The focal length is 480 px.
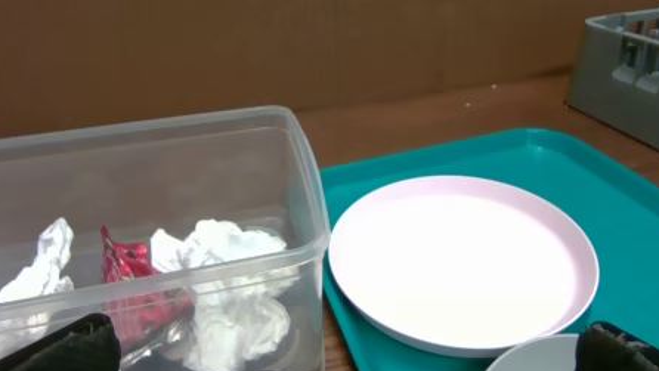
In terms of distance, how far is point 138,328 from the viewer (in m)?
0.238

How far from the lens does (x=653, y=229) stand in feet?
1.221

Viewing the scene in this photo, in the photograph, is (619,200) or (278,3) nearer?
(619,200)

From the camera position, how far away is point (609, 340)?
84 mm

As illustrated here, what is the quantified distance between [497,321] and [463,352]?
1.61 inches

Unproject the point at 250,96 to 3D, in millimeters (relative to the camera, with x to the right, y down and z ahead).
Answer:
(-97, -110, 599)

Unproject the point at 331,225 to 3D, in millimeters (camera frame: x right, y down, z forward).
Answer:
(2, 33, 404)

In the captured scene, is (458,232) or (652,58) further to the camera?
(652,58)

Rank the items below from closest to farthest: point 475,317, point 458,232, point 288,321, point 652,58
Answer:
point 288,321 → point 475,317 → point 458,232 → point 652,58

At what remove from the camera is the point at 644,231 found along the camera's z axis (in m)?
0.373

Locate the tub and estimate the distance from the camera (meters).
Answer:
(306,185), 0.270 meters

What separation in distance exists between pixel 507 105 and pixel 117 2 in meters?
0.471

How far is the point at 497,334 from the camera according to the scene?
11.57 inches

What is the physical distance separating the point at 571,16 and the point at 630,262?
0.431 metres

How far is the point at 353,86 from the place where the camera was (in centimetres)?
62.0

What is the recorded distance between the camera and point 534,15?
0.628 m

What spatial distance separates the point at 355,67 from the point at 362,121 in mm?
79

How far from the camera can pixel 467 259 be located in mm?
353
